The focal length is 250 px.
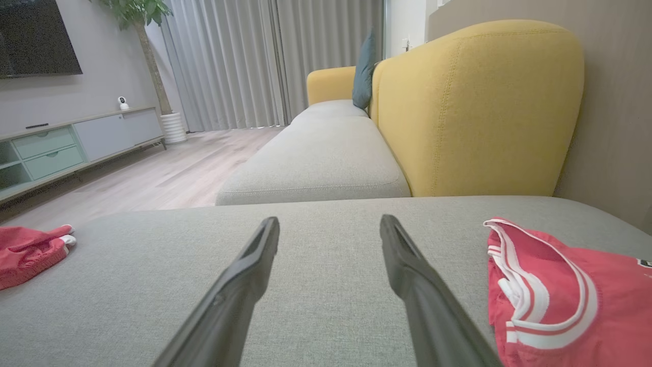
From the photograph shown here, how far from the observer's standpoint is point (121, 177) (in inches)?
84.49

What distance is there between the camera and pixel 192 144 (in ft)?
10.211

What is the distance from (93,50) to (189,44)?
50.99 inches

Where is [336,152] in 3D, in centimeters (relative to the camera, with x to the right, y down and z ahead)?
(3.4, -17.2, 83.3)

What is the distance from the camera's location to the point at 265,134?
10.667 feet

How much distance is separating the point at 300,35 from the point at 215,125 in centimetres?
182.3

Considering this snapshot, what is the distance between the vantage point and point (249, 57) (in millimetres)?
3447

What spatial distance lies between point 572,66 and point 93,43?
3.711 m

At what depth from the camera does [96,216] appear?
1452 mm

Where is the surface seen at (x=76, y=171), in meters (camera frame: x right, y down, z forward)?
(-2.203, -0.291, 2.127)

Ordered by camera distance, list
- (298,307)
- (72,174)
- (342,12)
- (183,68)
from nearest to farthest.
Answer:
(298,307), (72,174), (342,12), (183,68)

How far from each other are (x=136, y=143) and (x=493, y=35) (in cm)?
311.4

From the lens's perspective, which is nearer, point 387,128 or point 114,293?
point 114,293

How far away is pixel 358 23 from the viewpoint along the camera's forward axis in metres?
3.200

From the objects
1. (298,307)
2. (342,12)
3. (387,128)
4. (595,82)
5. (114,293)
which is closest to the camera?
(298,307)

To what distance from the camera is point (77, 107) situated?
89.47 inches

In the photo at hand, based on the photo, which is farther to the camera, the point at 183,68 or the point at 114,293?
the point at 183,68

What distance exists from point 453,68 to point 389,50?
2.702 metres

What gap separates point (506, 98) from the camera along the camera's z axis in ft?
1.597

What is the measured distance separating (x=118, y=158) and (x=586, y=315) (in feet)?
12.001

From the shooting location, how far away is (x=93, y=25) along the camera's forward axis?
94.72 inches

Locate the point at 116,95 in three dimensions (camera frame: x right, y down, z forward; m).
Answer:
(-2.322, -1.213, 2.690)

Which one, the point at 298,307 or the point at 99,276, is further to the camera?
the point at 99,276
